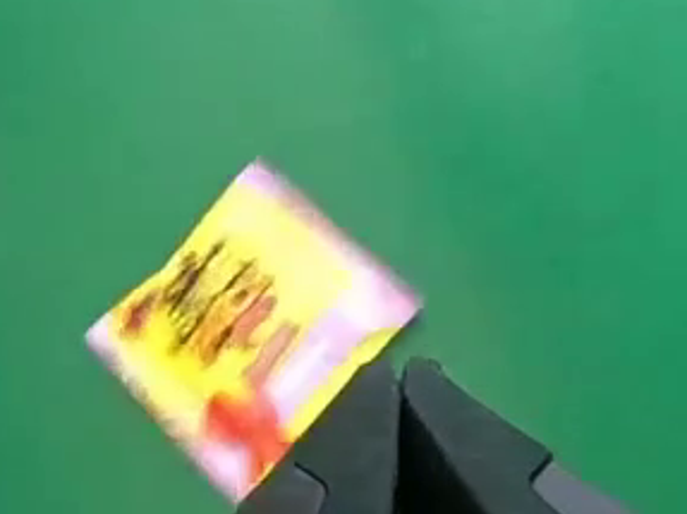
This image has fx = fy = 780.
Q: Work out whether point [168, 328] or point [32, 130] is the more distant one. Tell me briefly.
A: The farther one is point [32, 130].
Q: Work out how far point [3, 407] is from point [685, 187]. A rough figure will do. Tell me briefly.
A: Around 9 inches, point to point.
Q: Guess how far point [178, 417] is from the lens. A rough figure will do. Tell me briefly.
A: The camera is 10 inches from point [178, 417].
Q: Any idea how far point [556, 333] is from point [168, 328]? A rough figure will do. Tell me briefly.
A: Looks like 5 inches.
